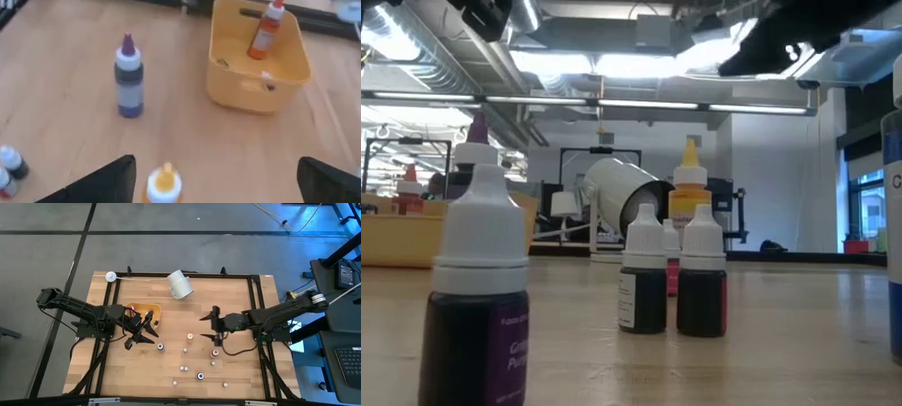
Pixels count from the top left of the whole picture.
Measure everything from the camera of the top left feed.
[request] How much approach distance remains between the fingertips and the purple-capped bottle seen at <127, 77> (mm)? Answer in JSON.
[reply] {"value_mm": 211}
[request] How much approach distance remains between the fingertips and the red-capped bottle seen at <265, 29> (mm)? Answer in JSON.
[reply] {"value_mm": 364}
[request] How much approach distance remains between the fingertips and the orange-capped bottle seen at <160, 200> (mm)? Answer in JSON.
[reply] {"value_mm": 76}
